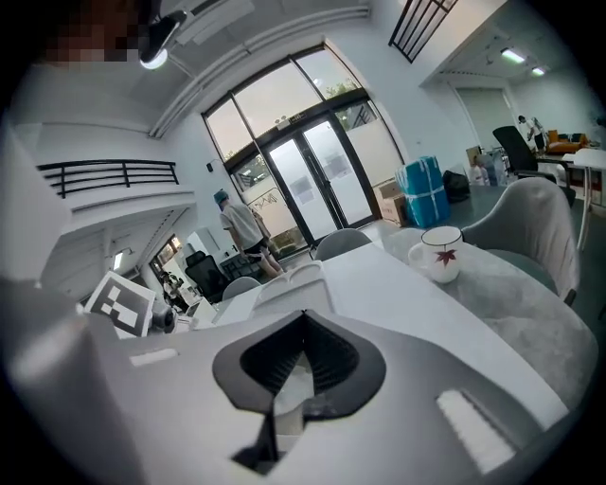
Input: please estimate depth for pixel (359, 137)
a) 4.66 metres
b) 9.58 metres
c) 1.11 metres
d) 2.27 metres
Output: d
Input: From the camera, how far is pixel (251, 192)?
a) 9.28 metres
b) 2.92 metres
c) 5.21 metres
Output: b
Input: how far away is pixel (224, 116) from the camera in this shot
a) 2.42 metres
b) 3.51 metres
Output: a
Input: Is pixel (250, 134) nearer the camera than pixel (425, 188), or is it the reverse?
a) pixel (425, 188)
b) pixel (250, 134)
Output: a
Input: Estimate the distance between the camera and pixel (300, 200).
a) 1.39 metres
b) 2.84 metres
Output: b
